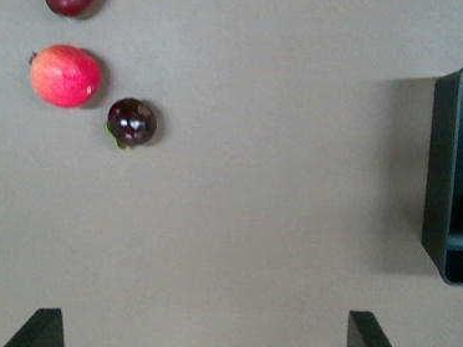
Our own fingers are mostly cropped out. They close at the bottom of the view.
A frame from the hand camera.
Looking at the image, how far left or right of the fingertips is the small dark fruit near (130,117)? left: 0.12m
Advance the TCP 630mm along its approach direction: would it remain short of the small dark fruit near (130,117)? nope
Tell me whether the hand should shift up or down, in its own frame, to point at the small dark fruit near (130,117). up
